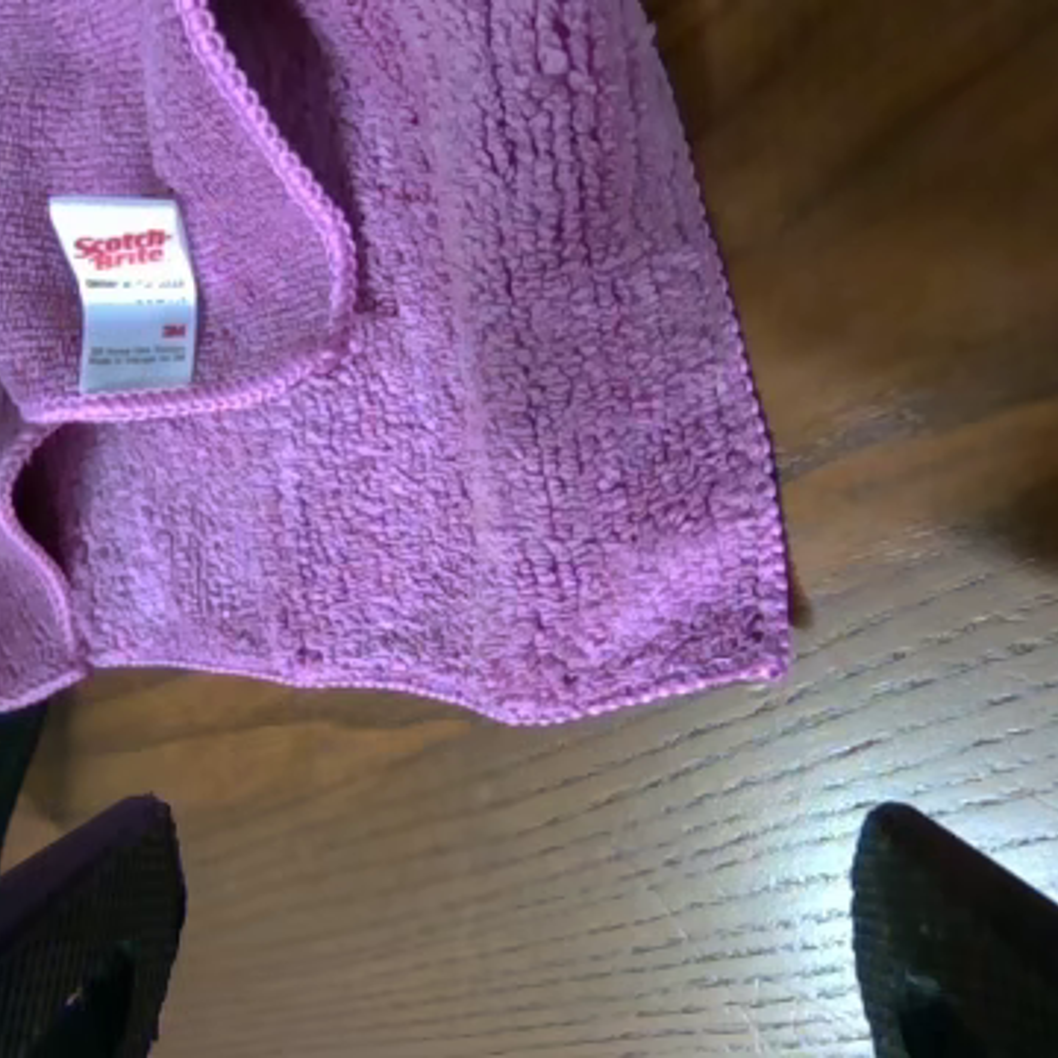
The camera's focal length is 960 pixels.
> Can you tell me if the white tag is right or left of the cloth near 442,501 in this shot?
left
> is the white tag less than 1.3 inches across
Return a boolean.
true
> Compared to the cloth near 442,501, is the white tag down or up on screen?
up
